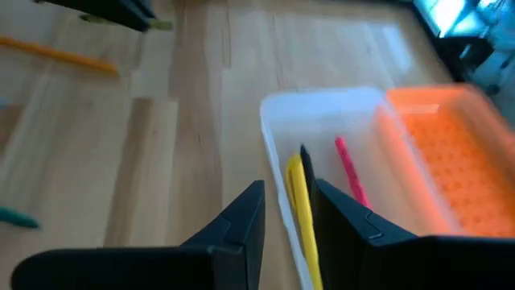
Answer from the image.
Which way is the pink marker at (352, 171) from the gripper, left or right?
right
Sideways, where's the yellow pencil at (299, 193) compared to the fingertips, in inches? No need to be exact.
1 in to the right
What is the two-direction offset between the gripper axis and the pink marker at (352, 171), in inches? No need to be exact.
3 in to the right, then 2 in down
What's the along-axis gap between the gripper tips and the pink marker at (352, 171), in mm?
122 mm
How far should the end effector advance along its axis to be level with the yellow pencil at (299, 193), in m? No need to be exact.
0.10 m
